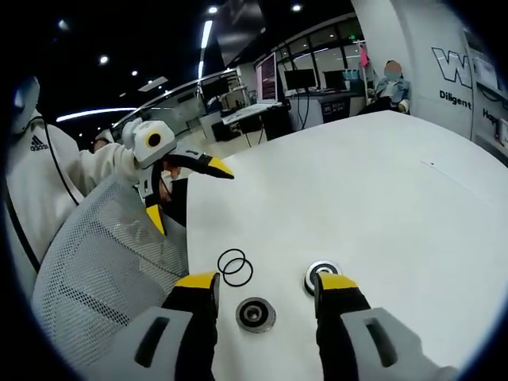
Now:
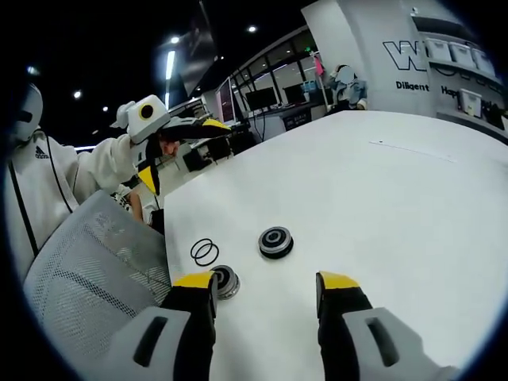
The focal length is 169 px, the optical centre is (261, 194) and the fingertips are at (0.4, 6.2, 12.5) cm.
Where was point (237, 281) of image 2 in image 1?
[274, 318]
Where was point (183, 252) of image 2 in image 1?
[206, 256]
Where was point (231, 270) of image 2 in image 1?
[270, 306]
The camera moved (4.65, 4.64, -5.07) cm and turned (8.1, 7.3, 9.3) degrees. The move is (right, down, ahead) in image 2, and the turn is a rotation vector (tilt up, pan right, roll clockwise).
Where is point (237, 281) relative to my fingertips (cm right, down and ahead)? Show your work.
In image 1: (274, 318)
Lens distortion: too large to triangulate
Estimated depth ≈ 17.7 cm
Right of the camera ≈ -2.8 cm
Down from the camera ≈ 10.1 cm
From the fingertips = (right, down, depth) - fingertips = (-2.8, 10.1, 17.7) - (0.4, 6.2, 12.5) = (-3.2, 3.9, 5.2) cm
Would closing now pinch that exact spot? no
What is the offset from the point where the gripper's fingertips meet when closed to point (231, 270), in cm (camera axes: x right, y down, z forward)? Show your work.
In image 1: (270, 306)
Lens distortion: too large to triangulate
Estimated depth ≈ 18.1 cm
Right of the camera ≈ -3.5 cm
Down from the camera ≈ 8.8 cm
From the fingertips = (right, down, depth) - fingertips = (-3.5, 8.8, 18.1) - (0.4, 6.2, 12.5) = (-3.9, 2.6, 5.6) cm
Would closing now pinch that exact spot? no
